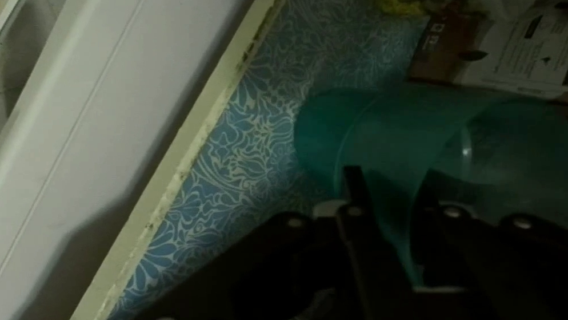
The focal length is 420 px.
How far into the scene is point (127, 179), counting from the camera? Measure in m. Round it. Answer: 0.32 meters
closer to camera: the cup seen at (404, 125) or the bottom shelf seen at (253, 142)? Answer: the cup
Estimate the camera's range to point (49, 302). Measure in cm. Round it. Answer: 31 centimeters
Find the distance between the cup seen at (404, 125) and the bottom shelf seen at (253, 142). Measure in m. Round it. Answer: 0.11 meters
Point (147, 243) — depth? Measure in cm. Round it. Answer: 23 centimeters
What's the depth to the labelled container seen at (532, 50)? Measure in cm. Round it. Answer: 27 centimeters
